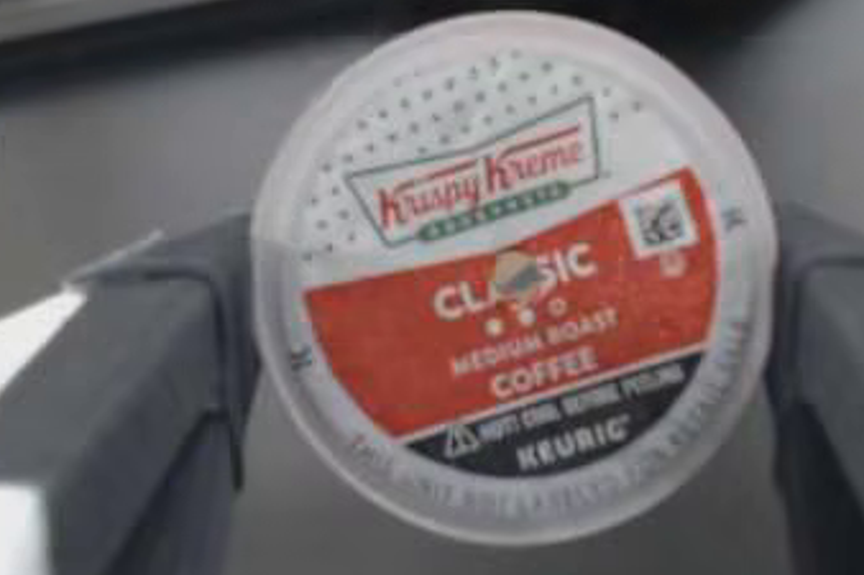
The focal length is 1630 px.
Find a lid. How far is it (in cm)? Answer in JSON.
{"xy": [515, 226], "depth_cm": 11.6}
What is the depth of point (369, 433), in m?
0.12
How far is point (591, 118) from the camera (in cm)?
11.5
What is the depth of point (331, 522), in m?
0.45
